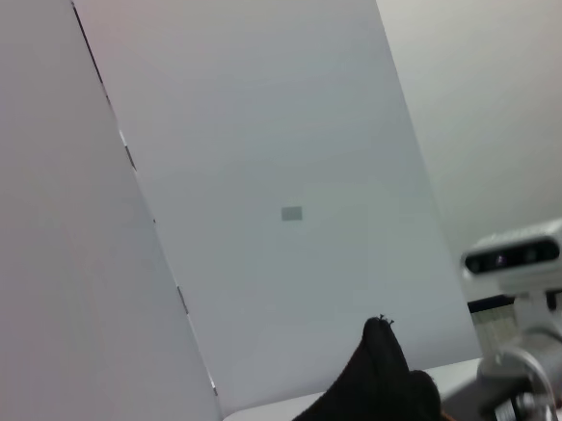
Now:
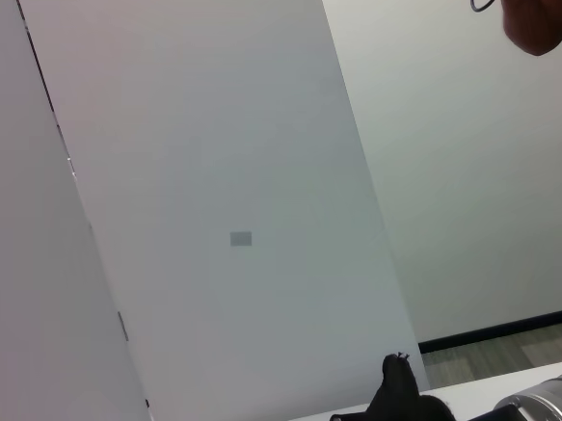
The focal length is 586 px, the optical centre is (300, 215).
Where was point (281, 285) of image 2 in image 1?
[332, 258]
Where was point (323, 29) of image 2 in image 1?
[367, 0]
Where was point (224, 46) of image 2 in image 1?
[268, 23]
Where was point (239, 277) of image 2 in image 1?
[291, 251]
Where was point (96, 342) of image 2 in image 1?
[160, 316]
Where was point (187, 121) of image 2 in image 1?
[235, 100]
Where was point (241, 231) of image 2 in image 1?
[292, 206]
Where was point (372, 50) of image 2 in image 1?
[411, 8]
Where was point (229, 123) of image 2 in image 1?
[276, 100]
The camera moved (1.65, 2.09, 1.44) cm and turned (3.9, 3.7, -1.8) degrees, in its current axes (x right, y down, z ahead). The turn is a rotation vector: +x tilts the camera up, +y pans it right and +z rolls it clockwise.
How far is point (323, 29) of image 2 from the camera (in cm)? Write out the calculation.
Match in image 1: (367, 0)
Lens distortion: small
Without the rotation = (367, 0) rotated by (-3.9, -3.7, 1.8) degrees = (334, 47)
Shift in y = 47 - 29 = 18 px
Pixels from centre = 47 - 215 = -168 px
Depth = (focal length · move down - pixels from centre · move ahead) / shift = (586 · 2.09 - (-168) · 1.44) / 18 = (1224.74 - (-241.92)) / 18 = 1466.66 / 18 = 81.5 cm
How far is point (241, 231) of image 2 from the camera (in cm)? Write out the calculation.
Match in image 1: (292, 206)
Lens distortion: small
Without the rotation = (292, 206) rotated by (-3.9, -3.7, 1.8) degrees = (254, 245)
Shift in y = 245 - 231 = 14 px
Pixels from centre = 245 - 215 = 30 px
Depth = (focal length · move down - pixels from centre · move ahead) / shift = (586 · 2.09 - 30 · 1.44) / 14 = (1224.74 - 43.2) / 14 = 1181.54 / 14 = 84.4 cm
